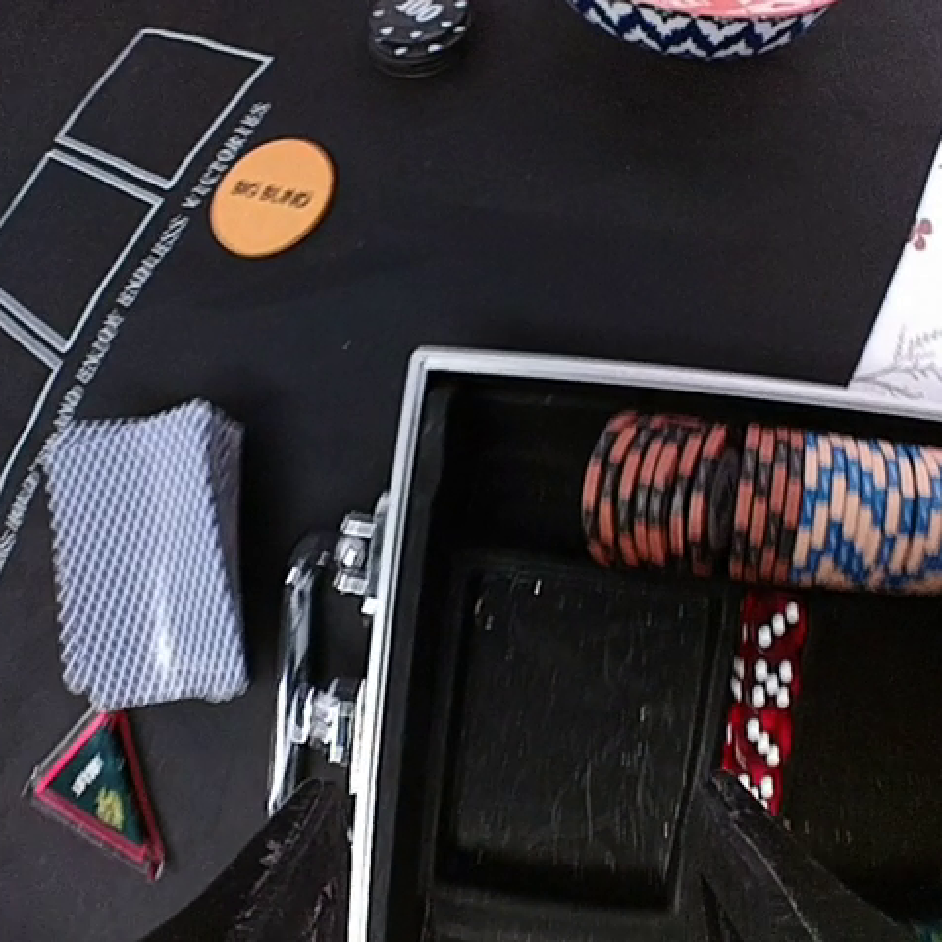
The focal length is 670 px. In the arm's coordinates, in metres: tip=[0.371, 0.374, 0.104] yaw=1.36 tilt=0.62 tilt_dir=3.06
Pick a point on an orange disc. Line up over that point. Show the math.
Orange disc: at (271, 201)
Where the gripper would land: (545, 706)
Gap right in the image ≈ -0.092 m
Gap up in the image ≈ 0.172 m
Image right, in the arm's axes = (cos(yaw), sin(yaw)) = (cos(1.36), sin(1.36)) = (0.209, 0.978)
Image up, in the arm's axes = (-sin(yaw), cos(yaw)) = (-0.978, 0.209)
Move = gap right × image right + gap up × image up = -0.092 × (0.209, 0.978) + 0.172 × (-0.978, 0.209) = (-0.187, -0.054) m
Goal = tip + move = (0.371, 0.374) + (-0.187, -0.054) = (0.184, 0.320) m
Distance to move = √((-0.187)² + (-0.054)²) = 0.195 m
Already lined up (within 0.02 m)? 0.195 ≥ 0.02, so no
